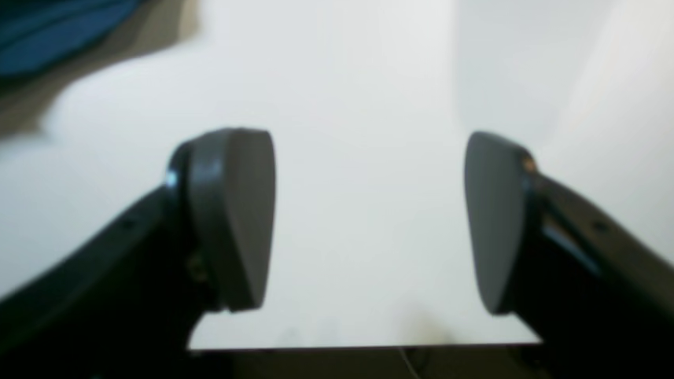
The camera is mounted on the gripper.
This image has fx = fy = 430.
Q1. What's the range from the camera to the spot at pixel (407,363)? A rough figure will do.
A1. 101 centimeters.

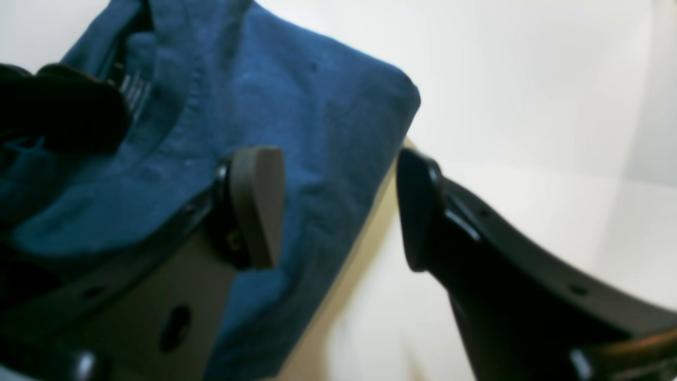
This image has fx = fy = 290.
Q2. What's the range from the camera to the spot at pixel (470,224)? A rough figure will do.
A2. 7 centimeters.

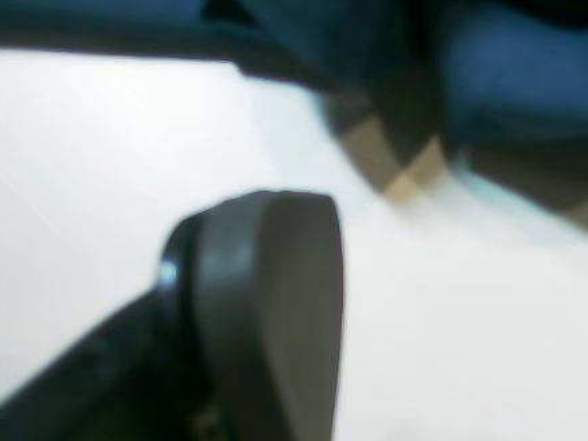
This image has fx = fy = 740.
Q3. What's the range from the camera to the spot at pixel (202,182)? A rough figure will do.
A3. 19 centimeters.

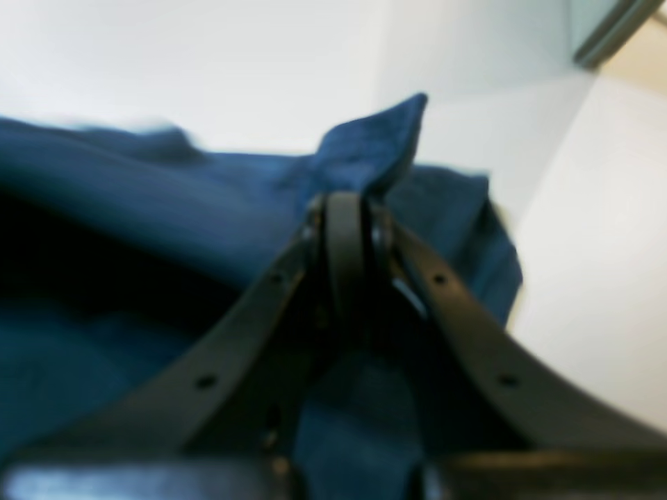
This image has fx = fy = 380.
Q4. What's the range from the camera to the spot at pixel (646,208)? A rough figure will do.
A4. 26 centimeters.

